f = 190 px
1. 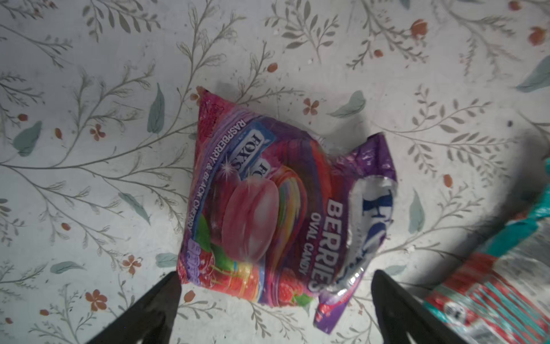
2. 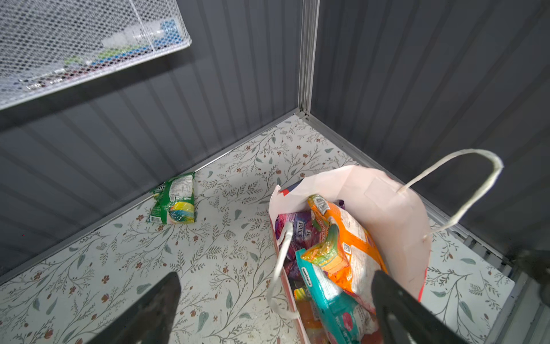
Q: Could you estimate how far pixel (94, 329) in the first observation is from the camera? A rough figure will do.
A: The camera sees pixel (94, 329) in the first observation at a depth of 165 mm.
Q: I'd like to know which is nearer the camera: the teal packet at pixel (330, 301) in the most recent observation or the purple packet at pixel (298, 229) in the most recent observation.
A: When the teal packet at pixel (330, 301) in the most recent observation and the purple packet at pixel (298, 229) in the most recent observation are compared by distance to the camera, the closer is the teal packet.
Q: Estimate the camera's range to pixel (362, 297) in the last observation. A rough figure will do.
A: In camera coordinates, pixel (362, 297) in the last observation has a depth of 226 mm.
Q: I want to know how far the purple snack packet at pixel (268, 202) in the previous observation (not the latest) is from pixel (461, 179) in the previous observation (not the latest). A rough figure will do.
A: Measured in 3D, the distance from the purple snack packet at pixel (268, 202) in the previous observation (not the latest) to pixel (461, 179) in the previous observation (not the latest) is 143 mm.
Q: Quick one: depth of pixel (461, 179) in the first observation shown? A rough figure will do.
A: From where the picture was taken, pixel (461, 179) in the first observation shown is about 139 mm away.
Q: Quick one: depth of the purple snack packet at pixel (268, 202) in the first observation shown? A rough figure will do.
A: The camera sees the purple snack packet at pixel (268, 202) in the first observation shown at a depth of 102 mm.
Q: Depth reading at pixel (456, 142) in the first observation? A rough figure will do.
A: Relative to the camera, pixel (456, 142) in the first observation sits at a depth of 137 mm.
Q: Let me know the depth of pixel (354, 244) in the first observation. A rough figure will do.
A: Pixel (354, 244) in the first observation lies at roughly 103 mm from the camera.
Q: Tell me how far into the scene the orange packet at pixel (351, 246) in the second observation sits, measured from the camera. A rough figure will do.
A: The camera is separated from the orange packet at pixel (351, 246) in the second observation by 243 mm.
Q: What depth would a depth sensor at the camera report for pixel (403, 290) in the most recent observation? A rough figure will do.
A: Pixel (403, 290) in the most recent observation is at a depth of 78 mm.
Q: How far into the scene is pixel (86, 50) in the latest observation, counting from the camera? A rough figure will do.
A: The distance from the camera to pixel (86, 50) in the latest observation is 277 mm.
